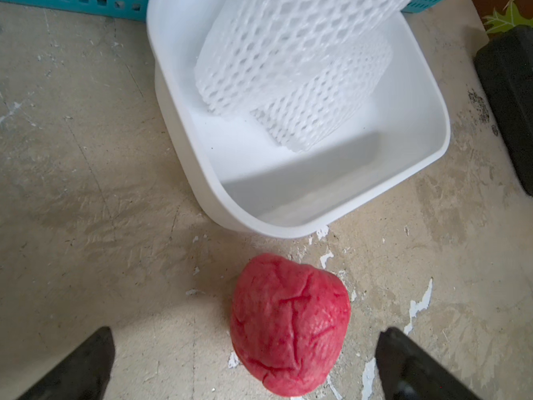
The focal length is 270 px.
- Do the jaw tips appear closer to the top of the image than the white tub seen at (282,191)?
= no
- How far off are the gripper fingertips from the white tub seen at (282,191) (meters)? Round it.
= 0.14
